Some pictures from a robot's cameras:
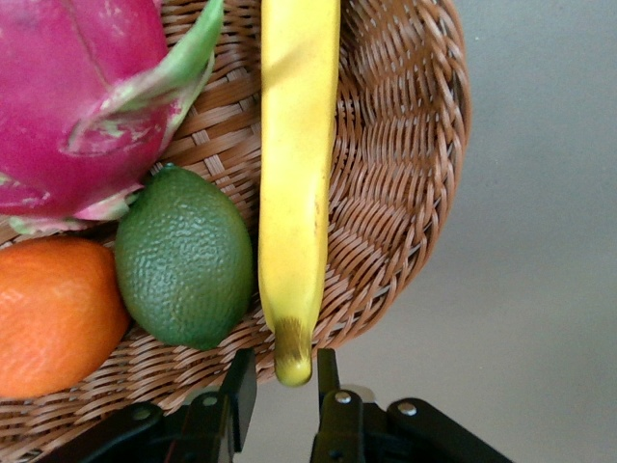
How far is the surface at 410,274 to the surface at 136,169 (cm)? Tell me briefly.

They're about 13.2 cm apart.

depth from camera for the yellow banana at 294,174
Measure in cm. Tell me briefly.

Depth: 17.5 cm.

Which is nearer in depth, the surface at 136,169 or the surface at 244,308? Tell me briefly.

That would be the surface at 136,169.

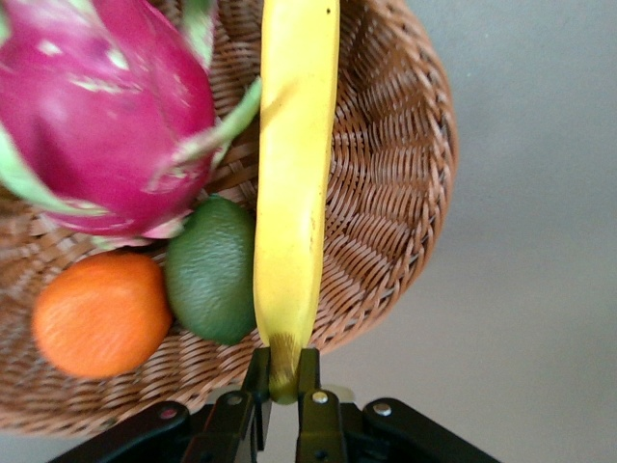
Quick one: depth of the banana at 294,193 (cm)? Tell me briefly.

The depth is 15.5 cm.

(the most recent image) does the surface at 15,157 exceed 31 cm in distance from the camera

No

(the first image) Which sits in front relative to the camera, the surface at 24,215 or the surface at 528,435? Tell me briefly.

The surface at 24,215 sits closer.

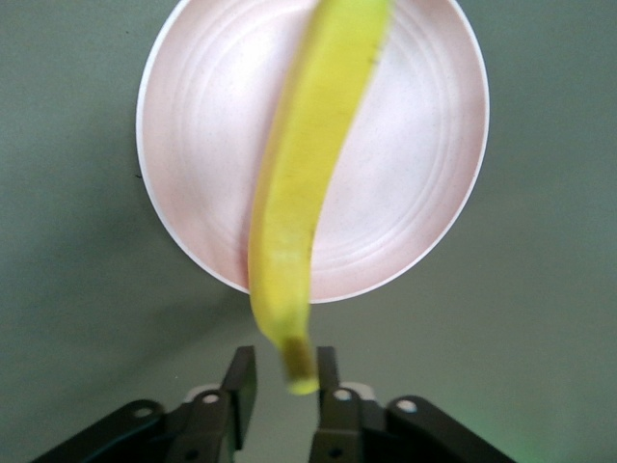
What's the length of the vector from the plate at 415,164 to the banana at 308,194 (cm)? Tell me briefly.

Close to 9.3 cm.

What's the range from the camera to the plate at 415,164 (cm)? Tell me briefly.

About 23.8 cm from the camera.

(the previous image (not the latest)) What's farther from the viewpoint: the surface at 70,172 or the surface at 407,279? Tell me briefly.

It's the surface at 407,279.

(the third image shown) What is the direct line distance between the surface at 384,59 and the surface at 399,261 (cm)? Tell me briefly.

Close to 12.6 cm.

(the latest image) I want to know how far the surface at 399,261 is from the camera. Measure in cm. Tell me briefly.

That's 25.1 cm.

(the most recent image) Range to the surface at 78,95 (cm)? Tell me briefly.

The camera is 18.9 cm from the surface at 78,95.

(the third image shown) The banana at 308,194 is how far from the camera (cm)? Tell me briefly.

17.9 cm or so.

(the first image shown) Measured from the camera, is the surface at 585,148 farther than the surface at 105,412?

Yes

